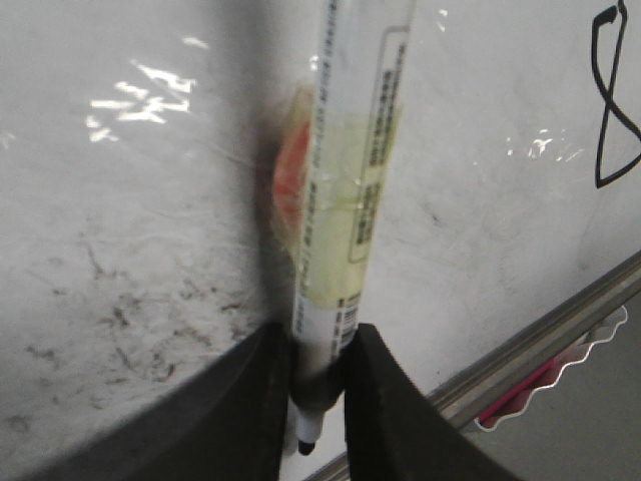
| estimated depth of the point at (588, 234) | 203 mm |
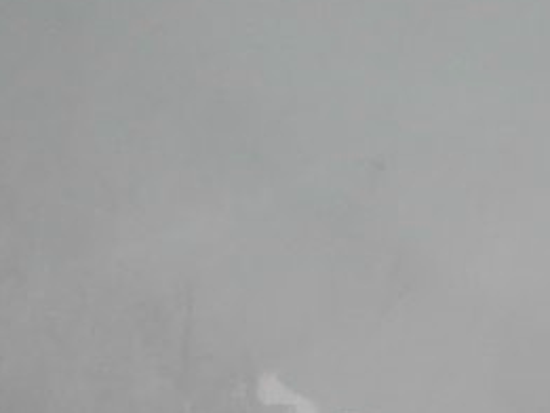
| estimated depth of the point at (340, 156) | 389 mm |
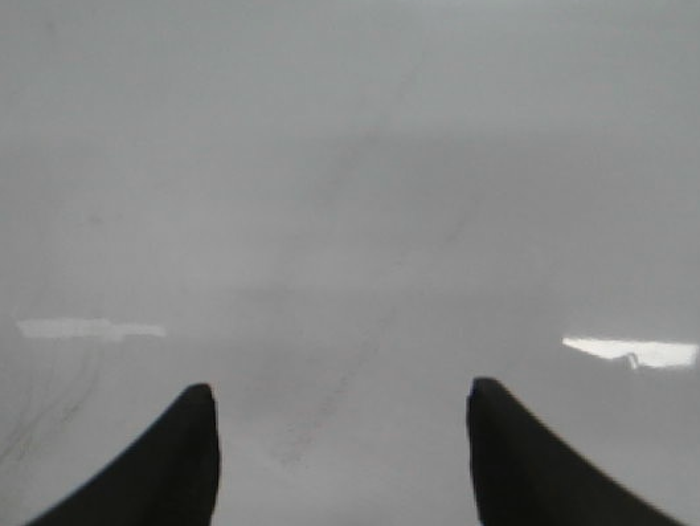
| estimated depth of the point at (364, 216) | 229 mm |
